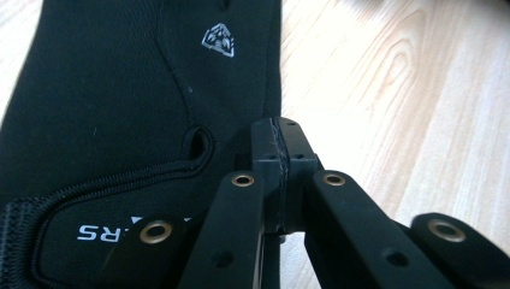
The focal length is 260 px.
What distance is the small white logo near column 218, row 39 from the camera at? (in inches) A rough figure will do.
approximately 5 in
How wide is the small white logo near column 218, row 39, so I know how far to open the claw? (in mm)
approximately 15 mm
